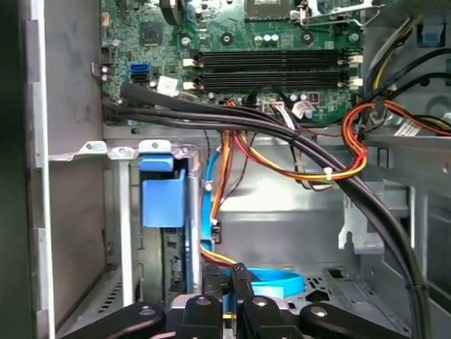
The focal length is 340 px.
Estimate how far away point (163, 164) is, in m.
0.18
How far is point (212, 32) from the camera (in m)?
0.32
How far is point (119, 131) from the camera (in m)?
0.34
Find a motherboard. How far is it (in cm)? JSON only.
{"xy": [201, 23], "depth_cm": 31.9}
